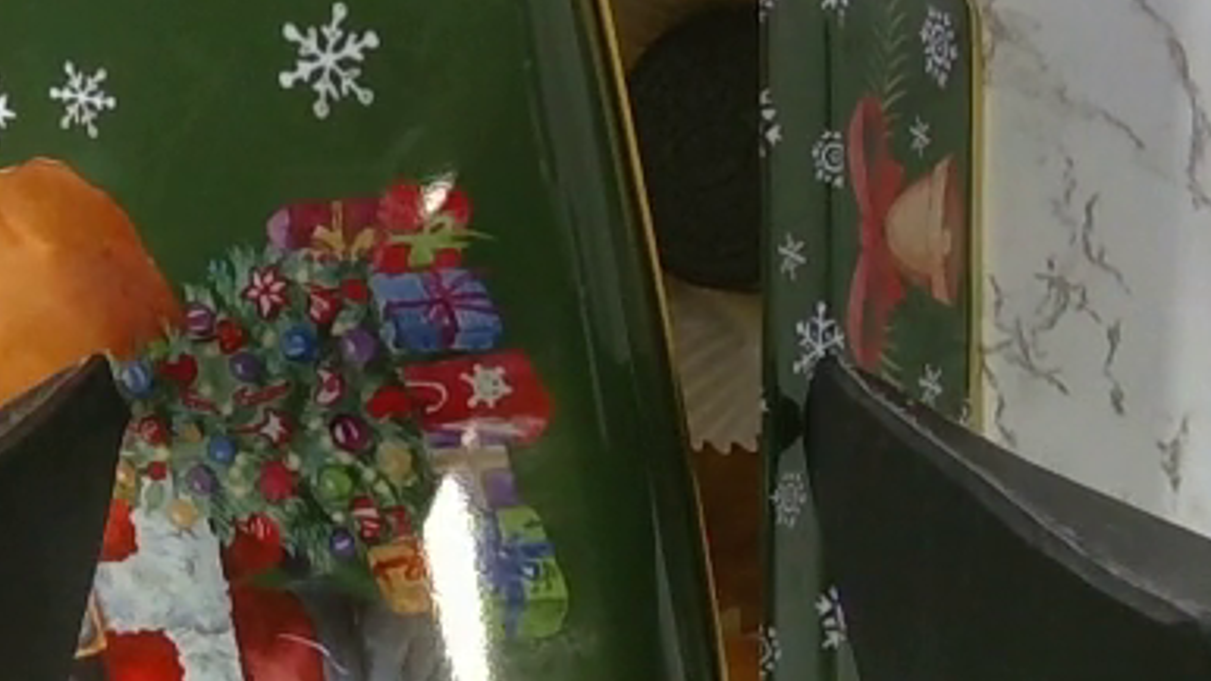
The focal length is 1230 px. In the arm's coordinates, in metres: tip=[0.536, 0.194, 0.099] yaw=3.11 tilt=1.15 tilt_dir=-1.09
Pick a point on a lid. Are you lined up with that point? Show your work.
Lid: pixel (199, 412)
Spot straight below the gripper: (458, 397)
Gap right in the image ≈ -0.023 m
Gap up in the image ≈ -0.002 m
Image right, in the arm's axes = (cos(yaw), sin(yaw)) = (cos(3.11), sin(3.11)) = (-1.000, 0.032)
Image up, in the arm's axes = (-sin(yaw), cos(yaw)) = (-0.032, -1.000)
Move = gap right × image right + gap up × image up = -0.023 × (-1.000, 0.032) + (-0.002) × (-0.032, -1.000) = (0.023, 0.001) m
Target = tip + move = (0.536, 0.194) + (0.023, 0.001) = (0.559, 0.195) m
Length of the move = √(0.023² + 0.001²) = 0.023 m
Lined up (within 0.02 m)? 0.023 ≥ 0.02, so no
